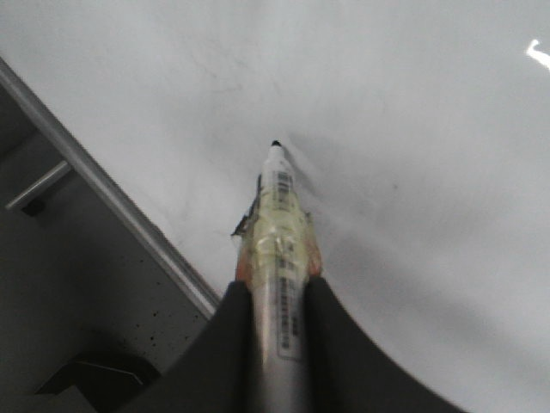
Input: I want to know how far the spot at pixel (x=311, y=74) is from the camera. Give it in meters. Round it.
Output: 0.18 m
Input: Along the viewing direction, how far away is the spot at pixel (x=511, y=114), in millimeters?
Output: 138 mm
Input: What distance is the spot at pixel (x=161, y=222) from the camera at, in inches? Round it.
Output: 11 in
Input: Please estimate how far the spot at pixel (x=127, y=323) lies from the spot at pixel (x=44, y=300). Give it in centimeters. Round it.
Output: 23 cm
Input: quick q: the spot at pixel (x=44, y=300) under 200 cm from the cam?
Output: yes
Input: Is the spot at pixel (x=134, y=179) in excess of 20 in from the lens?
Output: no
